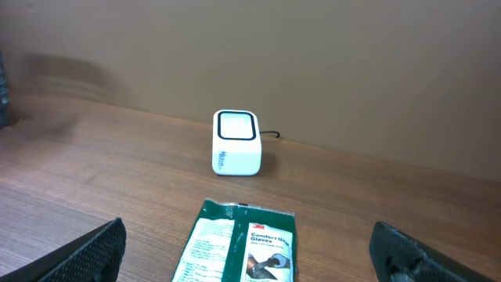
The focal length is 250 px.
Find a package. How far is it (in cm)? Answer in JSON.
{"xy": [240, 245], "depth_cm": 30.8}
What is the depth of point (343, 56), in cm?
53.1
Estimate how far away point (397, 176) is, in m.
0.518
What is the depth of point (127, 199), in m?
0.385
